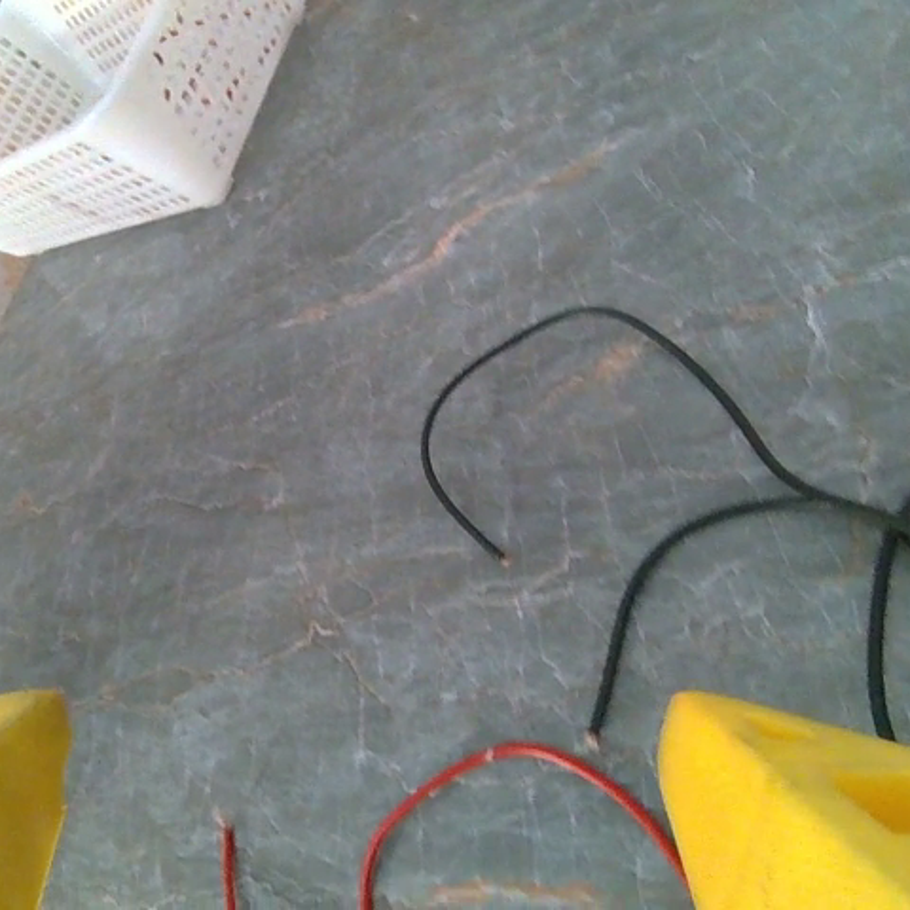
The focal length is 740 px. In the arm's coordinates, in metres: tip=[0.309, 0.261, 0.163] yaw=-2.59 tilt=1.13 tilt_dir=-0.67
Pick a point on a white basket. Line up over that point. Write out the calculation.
White basket: pixel (93, 118)
Going straight down, the gripper lands at: (692, 818)
Gap right in the image ~ -0.189 m
Gap up in the image ~ 0.323 m
Image right, in the arm's axes = (cos(yaw), sin(yaw)) = (cos(-2.59), sin(-2.59)) = (-0.852, -0.524)
Image up, in the arm's axes = (-sin(yaw), cos(yaw)) = (0.524, -0.852)
Move = gap right * image right + gap up * image up = -0.189 * (-0.852, -0.524) + 0.323 * (0.524, -0.852) = (0.330, -0.176) m
New position = tip + move = (0.309, 0.261) + (0.330, -0.176) = (0.639, 0.085) m
Distance to move = sqrt(0.330**2 + (-0.176)**2) = 0.374 m
Lined up before the move (within 0.02 m)? 0.374 >= 0.02, so no
